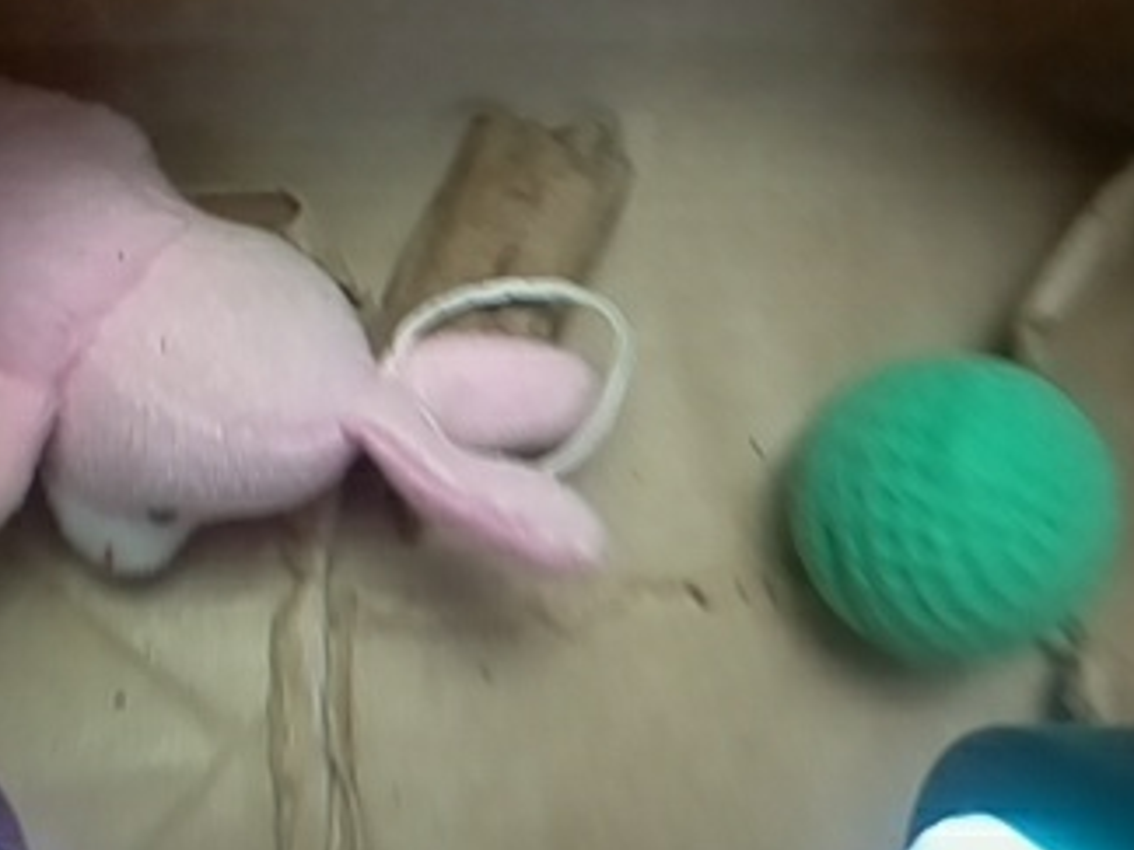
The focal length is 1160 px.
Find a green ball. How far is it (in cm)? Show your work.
Pixel: (953, 477)
Endpoints: (792, 510), (1118, 510)
Span in pixels = 1118 - 792 = 326 px
True span: about 3.8 cm
Depth = focal length * true span / span in pixels = 1160 * 3.8 / 326 = 13.5 cm
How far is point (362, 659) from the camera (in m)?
0.149
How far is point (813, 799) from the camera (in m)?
0.156
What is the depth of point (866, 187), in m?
0.180
